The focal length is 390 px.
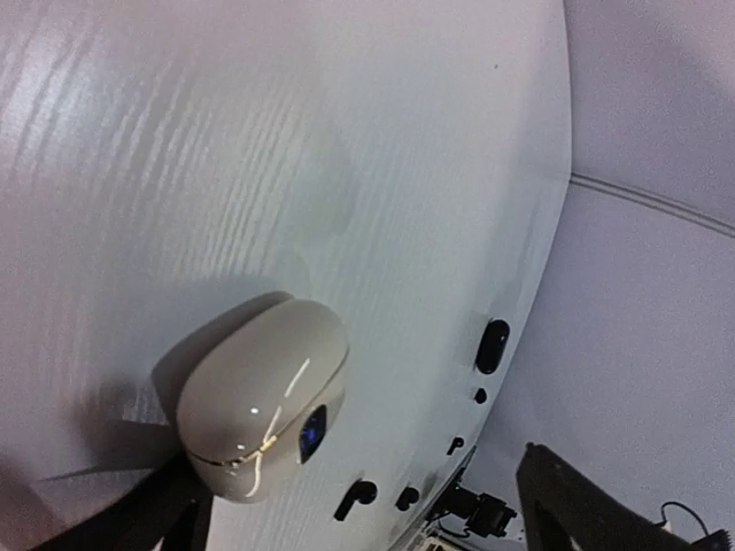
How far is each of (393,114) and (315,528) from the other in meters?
0.208

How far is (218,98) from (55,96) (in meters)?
0.033

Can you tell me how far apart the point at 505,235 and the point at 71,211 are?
0.314 meters

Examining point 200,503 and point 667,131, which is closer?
point 200,503

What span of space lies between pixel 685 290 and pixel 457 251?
0.870 metres

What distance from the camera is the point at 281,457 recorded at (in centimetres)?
8.2

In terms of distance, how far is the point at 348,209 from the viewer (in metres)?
0.119

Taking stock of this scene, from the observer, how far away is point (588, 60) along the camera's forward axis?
412mm

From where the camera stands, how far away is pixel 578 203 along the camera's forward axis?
2.852ft

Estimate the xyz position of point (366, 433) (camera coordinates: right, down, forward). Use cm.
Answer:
(0.1, 8.6, 19.4)

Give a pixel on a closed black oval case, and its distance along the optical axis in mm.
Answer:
(493, 346), 382 mm

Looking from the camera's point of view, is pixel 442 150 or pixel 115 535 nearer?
pixel 115 535

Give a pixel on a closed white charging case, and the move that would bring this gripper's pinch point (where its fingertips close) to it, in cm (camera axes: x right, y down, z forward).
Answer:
(265, 396), offset (-2.2, -2.5, -1.2)

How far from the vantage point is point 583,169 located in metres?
0.806

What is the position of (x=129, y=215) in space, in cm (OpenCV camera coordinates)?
(-4.3, -1.0, 6.2)

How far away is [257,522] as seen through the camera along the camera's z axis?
132 millimetres

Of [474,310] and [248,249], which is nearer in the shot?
[248,249]

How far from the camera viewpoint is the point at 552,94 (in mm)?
344

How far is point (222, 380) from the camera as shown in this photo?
77mm
